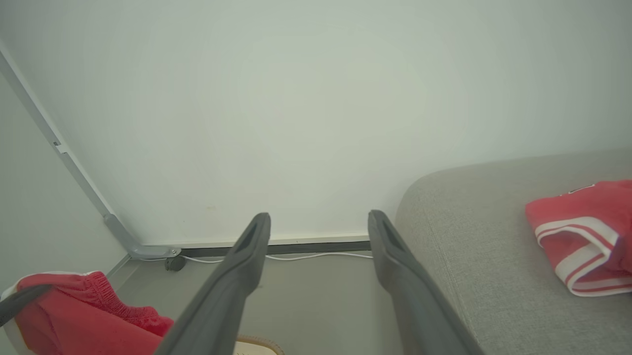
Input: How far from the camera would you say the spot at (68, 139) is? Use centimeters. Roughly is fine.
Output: Approximately 73 centimeters
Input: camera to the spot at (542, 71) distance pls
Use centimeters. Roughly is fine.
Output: Approximately 47 centimeters
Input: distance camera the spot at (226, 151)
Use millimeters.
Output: Approximately 684 millimeters
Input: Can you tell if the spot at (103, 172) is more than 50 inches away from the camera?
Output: No
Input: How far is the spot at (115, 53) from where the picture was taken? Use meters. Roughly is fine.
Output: Approximately 0.57 meters
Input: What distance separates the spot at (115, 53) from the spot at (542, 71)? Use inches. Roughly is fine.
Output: Approximately 38 inches
